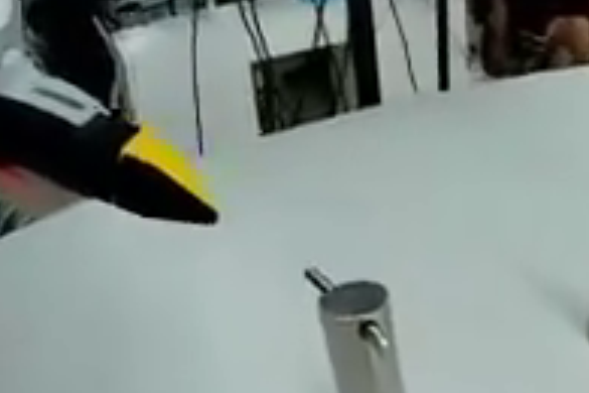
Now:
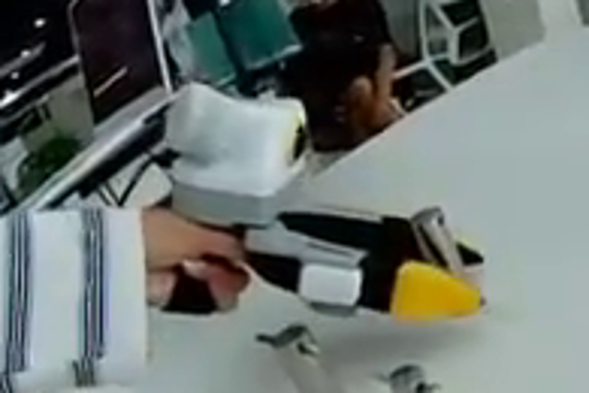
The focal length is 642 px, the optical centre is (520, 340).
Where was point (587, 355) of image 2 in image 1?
out of view
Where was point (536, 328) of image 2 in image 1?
out of view
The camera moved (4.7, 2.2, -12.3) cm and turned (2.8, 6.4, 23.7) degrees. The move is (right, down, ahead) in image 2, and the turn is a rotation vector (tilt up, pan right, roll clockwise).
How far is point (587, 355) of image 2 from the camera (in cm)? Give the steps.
Match in image 1: out of view, so can't triangulate
Estimated depth ≈ 31.3 cm
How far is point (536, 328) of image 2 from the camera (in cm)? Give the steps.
Match in image 1: out of view, so can't triangulate
Estimated depth ≈ 34.6 cm
